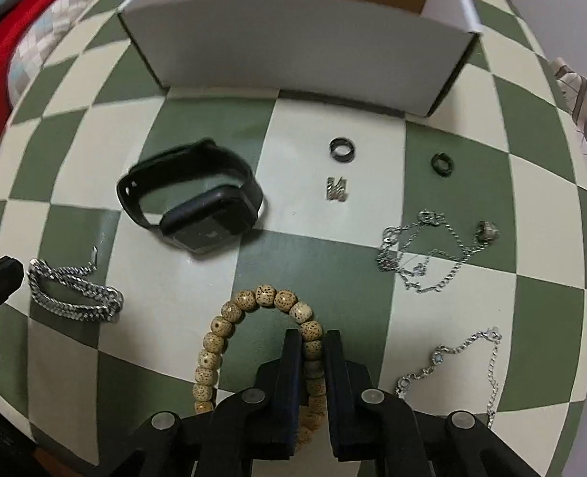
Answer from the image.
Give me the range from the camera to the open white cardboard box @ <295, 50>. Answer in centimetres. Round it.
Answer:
About 13 cm
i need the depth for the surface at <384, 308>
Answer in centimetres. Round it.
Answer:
About 13 cm
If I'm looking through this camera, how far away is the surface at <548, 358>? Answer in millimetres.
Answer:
About 115 mm
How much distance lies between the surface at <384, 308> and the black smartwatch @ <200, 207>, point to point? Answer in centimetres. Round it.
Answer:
About 9 cm
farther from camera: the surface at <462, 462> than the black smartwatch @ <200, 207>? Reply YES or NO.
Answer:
NO
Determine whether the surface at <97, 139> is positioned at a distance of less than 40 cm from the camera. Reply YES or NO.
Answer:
YES
